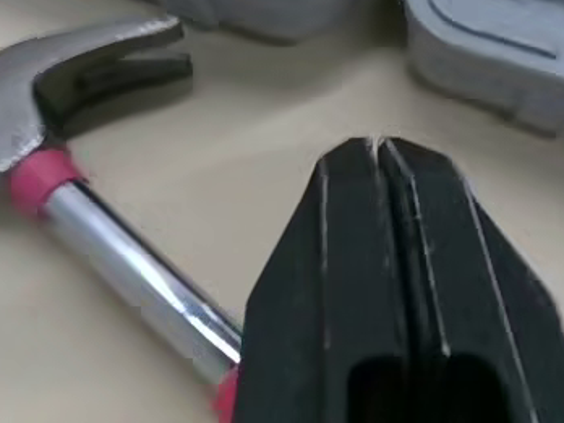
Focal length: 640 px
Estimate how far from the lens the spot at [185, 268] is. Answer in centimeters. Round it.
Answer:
roughly 11 cm
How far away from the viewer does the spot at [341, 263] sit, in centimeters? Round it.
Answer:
roughly 6 cm
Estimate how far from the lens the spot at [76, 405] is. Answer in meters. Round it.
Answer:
roughly 0.10 m
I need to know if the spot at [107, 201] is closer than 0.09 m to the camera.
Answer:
nope
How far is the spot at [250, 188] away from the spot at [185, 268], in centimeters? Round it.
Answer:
roughly 2 cm
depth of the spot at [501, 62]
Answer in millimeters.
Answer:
roughly 106 mm
